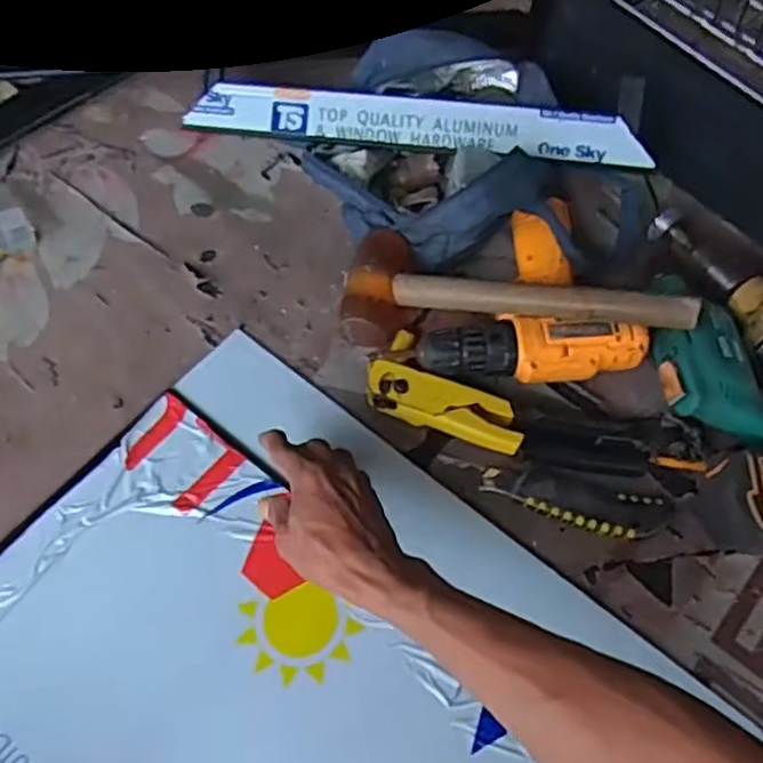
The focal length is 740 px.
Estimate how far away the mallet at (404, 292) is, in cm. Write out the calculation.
Edge pixels: (342, 301), (700, 301)
Real size: about 29.9 cm
Size in pixels = 700 - 342 = 358 px
Depth = focal length * real size / size in pixels = 740 * 29.9 / 358 = 61.8 cm
